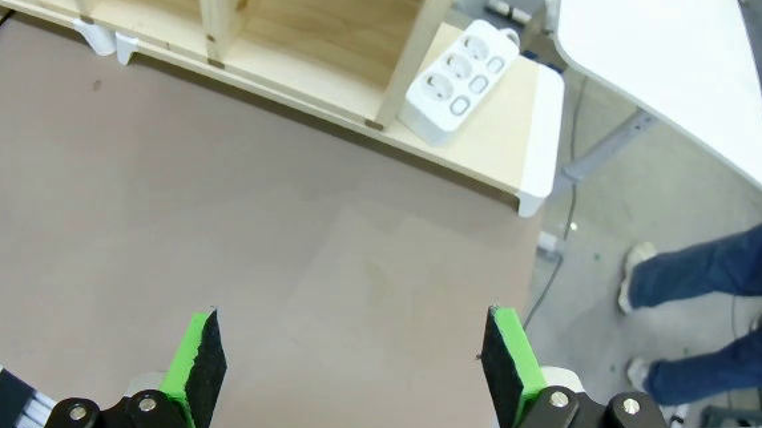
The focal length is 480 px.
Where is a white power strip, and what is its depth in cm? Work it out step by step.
Location: (444, 95)
Edge pixels: (437, 58), (483, 97)
Apparent span = √((483 − 437)² + (97 − 58)²) = 60 px
True span ≈ 7.0 cm
Distance from the camera = focal length × true span / apparent span = 480 × 7.0 / 60 = 56.0 cm
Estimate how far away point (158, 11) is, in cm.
52.6
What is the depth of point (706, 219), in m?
1.76
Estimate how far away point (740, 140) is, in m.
0.74
